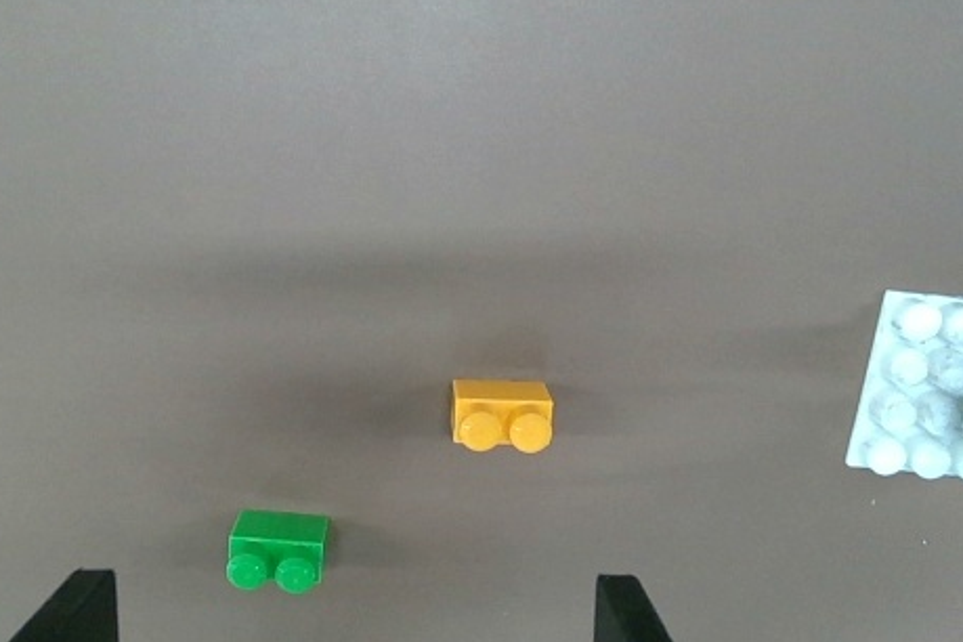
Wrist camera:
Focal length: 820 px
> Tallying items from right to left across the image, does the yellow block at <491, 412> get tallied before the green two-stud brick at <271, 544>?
yes
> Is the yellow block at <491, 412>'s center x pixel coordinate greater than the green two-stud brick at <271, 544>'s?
yes
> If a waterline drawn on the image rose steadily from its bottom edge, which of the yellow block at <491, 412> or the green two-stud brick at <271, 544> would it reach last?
the yellow block
